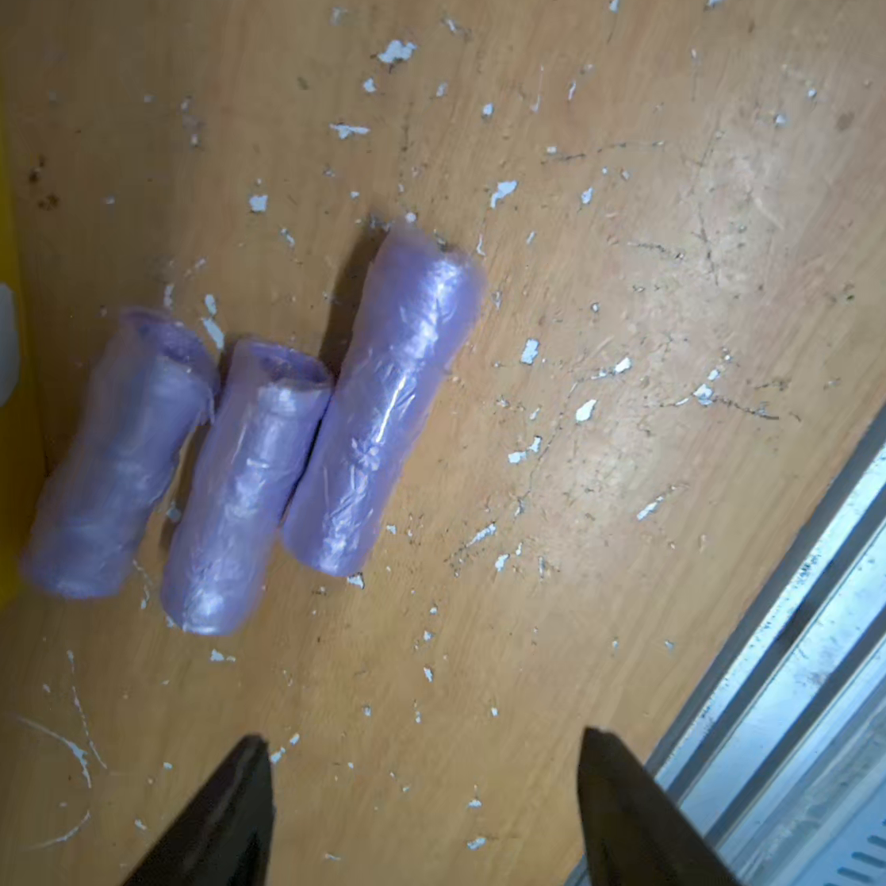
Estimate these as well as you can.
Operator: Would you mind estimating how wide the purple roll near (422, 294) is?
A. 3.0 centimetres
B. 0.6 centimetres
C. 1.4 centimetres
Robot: A. 3.0 centimetres
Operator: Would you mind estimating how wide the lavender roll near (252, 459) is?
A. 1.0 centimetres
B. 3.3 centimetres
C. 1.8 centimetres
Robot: B. 3.3 centimetres
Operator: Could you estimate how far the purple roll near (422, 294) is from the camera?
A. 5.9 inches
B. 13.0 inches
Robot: A. 5.9 inches
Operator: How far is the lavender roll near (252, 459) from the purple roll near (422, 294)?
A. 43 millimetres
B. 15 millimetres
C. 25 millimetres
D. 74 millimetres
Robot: D. 74 millimetres
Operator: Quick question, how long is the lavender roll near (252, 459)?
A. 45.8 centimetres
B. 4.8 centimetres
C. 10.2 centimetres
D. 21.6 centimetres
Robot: C. 10.2 centimetres
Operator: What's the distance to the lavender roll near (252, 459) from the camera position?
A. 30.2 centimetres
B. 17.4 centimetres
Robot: B. 17.4 centimetres
